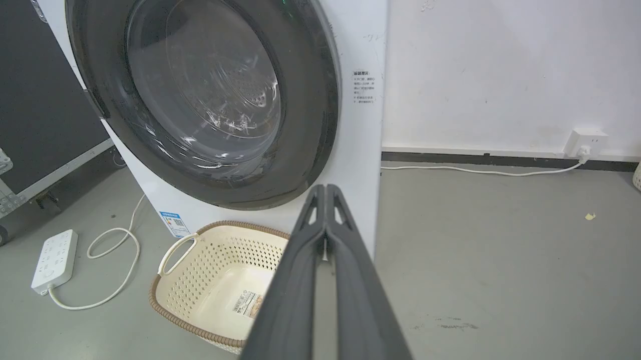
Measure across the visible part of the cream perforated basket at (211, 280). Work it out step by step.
Actual size: about 25.1 cm
Edges: (190, 331), (236, 222)
Apparent size = sqrt((236 - 190)^2 + (331 - 222)^2) = 118 px
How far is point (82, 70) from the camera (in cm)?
42.5
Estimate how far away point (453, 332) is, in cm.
50.5
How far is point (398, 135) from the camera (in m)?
0.952
